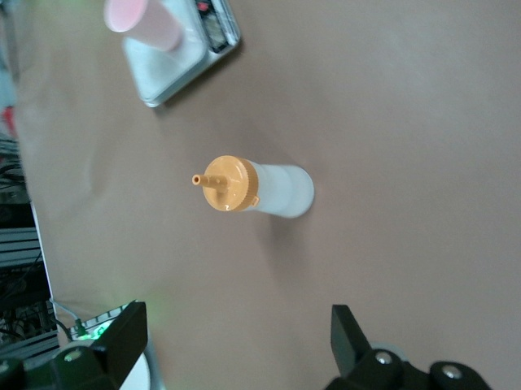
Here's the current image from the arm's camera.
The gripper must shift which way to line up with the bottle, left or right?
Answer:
left
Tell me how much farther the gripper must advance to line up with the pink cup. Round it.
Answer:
roughly 29 cm
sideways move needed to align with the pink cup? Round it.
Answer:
left by 15 cm
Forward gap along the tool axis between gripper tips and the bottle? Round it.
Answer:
roughly 13 cm
